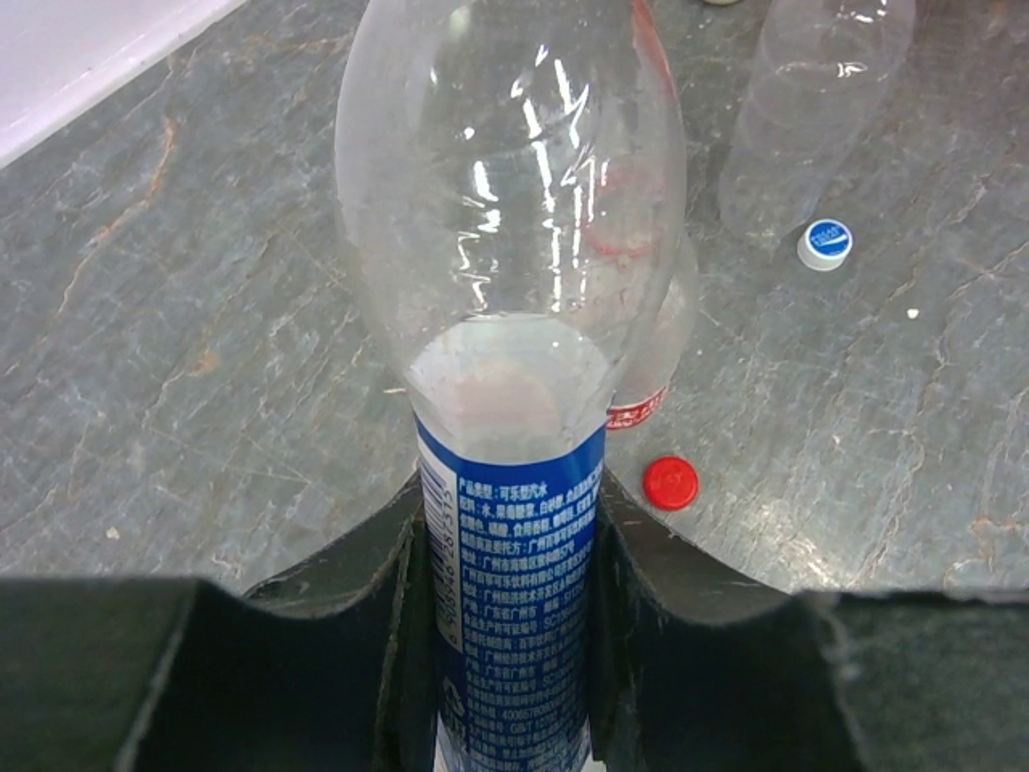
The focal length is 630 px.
The white cap has a depth from the camera of 401 mm.
The real-world width of the white cap is close to 33 mm.
The real-world distance between the label seen at (x=508, y=526) and the white cap seen at (x=827, y=242) is approximately 386 mm.
The label seen at (x=508, y=526) lies at roughly 88 mm from the camera.
